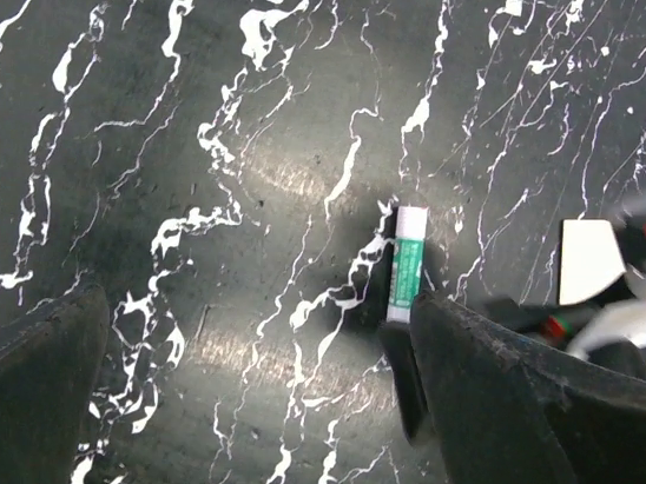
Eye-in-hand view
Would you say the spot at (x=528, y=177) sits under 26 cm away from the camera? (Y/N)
N.
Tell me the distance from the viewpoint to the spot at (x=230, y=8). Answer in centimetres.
Roughly 33.2 cm.
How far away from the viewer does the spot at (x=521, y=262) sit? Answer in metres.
Roughly 0.397 m.
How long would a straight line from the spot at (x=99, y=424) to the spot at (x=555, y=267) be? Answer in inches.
Roughly 13.8 in.
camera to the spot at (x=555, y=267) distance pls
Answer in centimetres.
Roughly 40.4 cm.
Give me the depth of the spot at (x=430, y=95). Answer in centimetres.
Roughly 37.1 cm.
